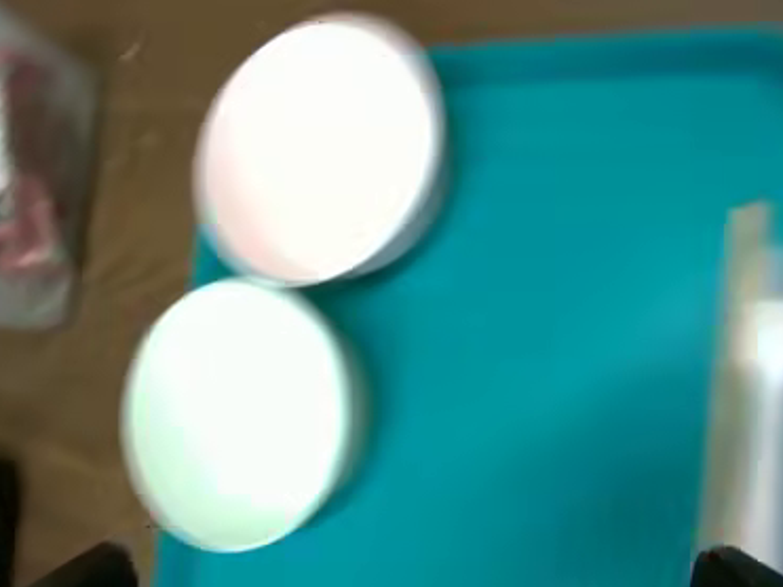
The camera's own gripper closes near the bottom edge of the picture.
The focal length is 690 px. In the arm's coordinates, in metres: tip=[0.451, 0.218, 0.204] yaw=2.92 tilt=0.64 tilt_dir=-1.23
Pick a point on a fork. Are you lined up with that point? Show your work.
Fork: at (769, 410)
Going straight down, the gripper lands at: (598, 461)
Offset right in the picture ≈ 0.065 m
Offset up in the picture ≈ 0.022 m
Picture right, in the arm's axes = (cos(yaw), sin(yaw)) = (cos(2.92), sin(2.92)) = (-0.976, 0.220)
Picture up, in the arm's axes = (-sin(yaw), cos(yaw)) = (-0.220, -0.976)
Move = offset right × picture right + offset up × picture up = 0.065 × (-0.976, 0.220) + 0.022 × (-0.220, -0.976) = (-0.068, -0.007) m
New position = tip + move = (0.451, 0.218) + (-0.068, -0.007) = (0.383, 0.211) m
Length of the move = √((-0.068)² + (-0.007)²) = 0.068 m
Lined up (within 0.02 m)? 0.068 ≥ 0.02, so no
